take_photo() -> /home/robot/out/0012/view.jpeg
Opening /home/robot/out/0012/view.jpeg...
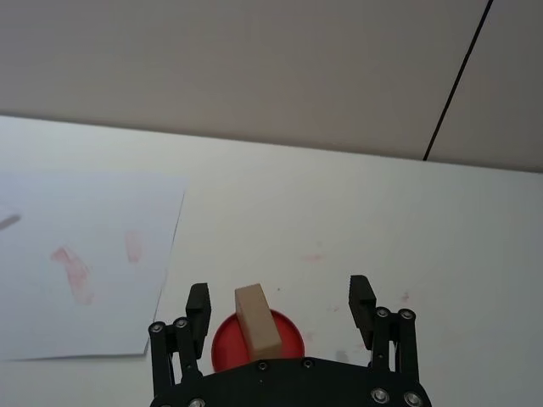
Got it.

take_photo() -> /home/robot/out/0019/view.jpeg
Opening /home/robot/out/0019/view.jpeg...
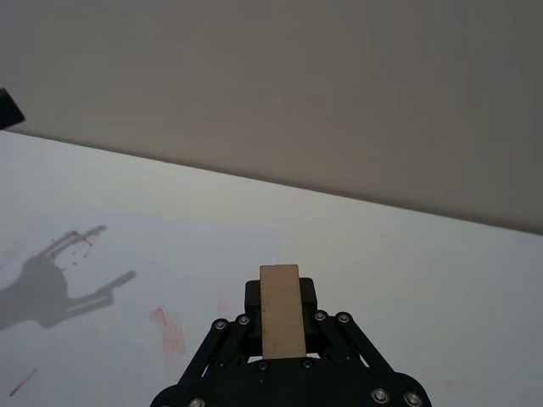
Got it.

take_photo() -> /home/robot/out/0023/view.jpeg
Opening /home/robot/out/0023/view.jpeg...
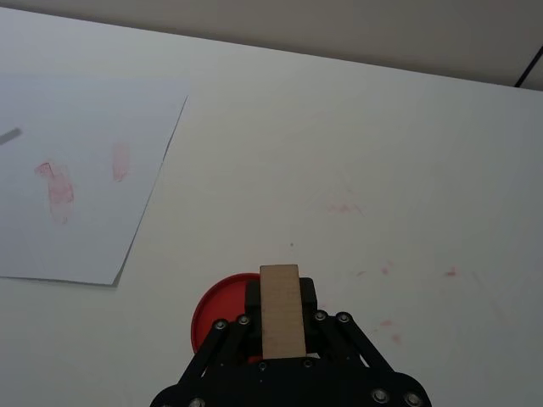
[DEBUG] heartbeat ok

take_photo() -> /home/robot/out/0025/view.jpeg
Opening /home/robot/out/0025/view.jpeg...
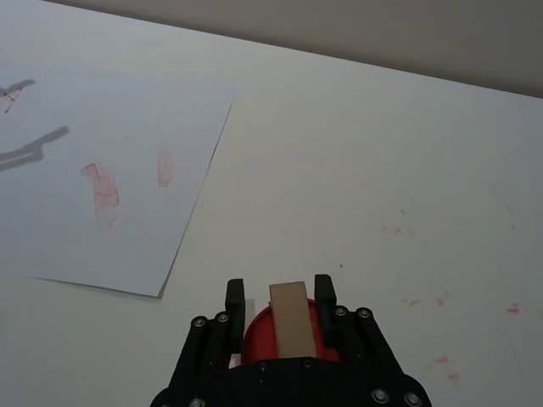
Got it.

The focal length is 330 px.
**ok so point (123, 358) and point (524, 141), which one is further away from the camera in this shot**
Point (524, 141).

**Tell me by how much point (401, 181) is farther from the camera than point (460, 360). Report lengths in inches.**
Roughly 2.4 in.

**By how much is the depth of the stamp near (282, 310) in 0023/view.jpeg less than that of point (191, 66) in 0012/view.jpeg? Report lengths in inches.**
9.0 in.

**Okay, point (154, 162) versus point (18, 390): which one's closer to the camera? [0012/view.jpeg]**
Point (18, 390).

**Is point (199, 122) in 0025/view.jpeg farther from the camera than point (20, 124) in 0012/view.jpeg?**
No.

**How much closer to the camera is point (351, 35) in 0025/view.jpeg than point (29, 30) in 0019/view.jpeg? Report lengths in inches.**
2.2 in.

